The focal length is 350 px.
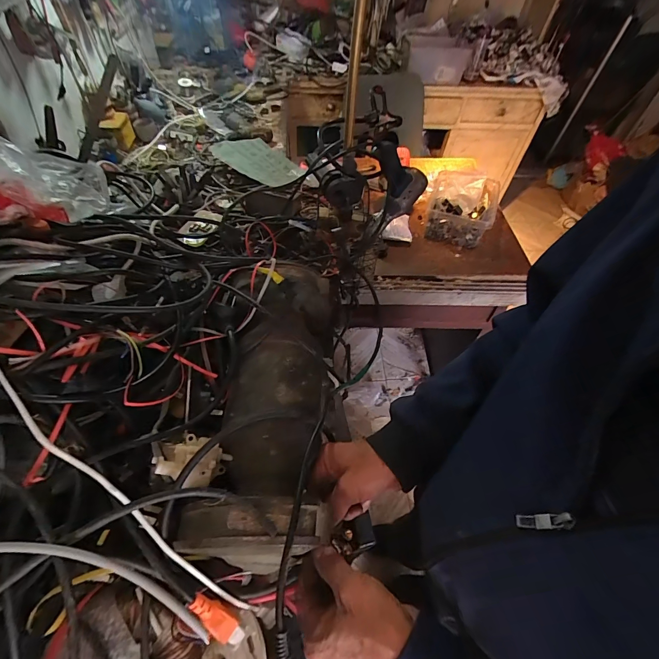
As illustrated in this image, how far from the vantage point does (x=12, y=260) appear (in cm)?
44.1

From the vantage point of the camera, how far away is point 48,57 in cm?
86.4

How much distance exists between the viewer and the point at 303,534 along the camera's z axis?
1.013 ft

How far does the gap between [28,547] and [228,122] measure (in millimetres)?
1598

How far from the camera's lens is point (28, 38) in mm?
802

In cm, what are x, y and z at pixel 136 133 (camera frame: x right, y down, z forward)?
(-71.4, -72.8, 128.5)

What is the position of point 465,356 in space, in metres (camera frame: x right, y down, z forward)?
(0.161, 0.032, 0.411)

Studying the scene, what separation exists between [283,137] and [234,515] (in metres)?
1.45

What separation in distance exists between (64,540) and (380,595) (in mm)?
251

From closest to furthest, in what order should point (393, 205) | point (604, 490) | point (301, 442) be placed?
point (604, 490) < point (301, 442) < point (393, 205)

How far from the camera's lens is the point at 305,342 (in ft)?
1.55

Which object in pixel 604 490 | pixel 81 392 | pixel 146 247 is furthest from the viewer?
pixel 146 247

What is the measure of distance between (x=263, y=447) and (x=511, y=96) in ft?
7.50

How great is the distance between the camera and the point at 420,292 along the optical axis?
85.7 centimetres

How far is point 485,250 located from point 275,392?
2.526 ft

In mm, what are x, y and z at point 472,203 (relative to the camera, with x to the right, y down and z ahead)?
(412, -366, 1002)

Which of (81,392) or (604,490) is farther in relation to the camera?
(81,392)

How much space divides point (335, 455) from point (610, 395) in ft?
0.85

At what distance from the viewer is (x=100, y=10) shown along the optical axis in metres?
1.17

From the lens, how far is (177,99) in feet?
5.16

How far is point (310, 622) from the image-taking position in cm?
29.7

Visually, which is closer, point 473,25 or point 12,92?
point 12,92

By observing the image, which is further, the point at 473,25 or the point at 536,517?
the point at 473,25
